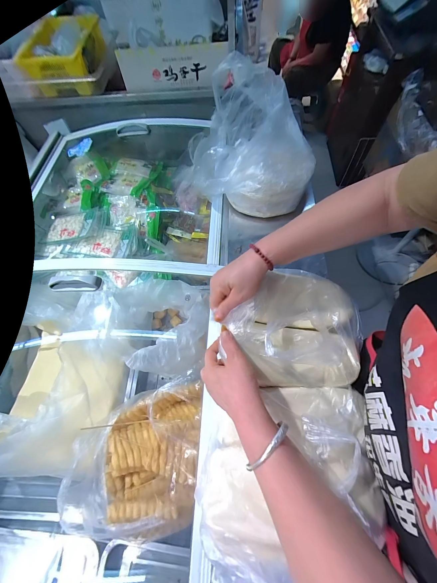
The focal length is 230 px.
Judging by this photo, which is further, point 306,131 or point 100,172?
point 306,131

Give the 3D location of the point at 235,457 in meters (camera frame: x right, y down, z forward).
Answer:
(0.025, 0.238, 0.336)

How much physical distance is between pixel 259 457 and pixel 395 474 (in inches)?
5.28

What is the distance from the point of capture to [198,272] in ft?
1.827

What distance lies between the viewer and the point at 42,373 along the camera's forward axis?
0.678m

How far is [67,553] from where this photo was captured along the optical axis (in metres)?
0.580

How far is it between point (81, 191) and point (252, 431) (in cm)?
94.8

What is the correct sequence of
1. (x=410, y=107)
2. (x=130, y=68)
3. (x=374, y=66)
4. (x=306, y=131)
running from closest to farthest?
(x=130, y=68) < (x=410, y=107) < (x=374, y=66) < (x=306, y=131)

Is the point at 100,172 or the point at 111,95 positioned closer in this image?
the point at 111,95

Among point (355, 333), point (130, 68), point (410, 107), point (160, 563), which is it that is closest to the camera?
point (355, 333)

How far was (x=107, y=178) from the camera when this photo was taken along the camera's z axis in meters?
0.883

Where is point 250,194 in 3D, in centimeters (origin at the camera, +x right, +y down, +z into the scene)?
(7.9, -23.9, 57.9)

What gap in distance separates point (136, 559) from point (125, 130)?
1.190 metres

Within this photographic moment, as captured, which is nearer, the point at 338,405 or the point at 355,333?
the point at 338,405

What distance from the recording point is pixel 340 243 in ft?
1.203

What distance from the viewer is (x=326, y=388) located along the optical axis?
37.6 cm

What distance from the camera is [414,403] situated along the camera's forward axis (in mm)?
187

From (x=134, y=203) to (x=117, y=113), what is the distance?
0.319 metres

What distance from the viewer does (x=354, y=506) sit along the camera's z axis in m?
0.263

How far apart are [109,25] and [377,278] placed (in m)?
1.712

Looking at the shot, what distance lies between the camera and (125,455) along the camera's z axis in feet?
1.619

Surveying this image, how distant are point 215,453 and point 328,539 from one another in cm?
17.6

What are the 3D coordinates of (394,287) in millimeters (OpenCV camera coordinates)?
(1018, -24, 1358)
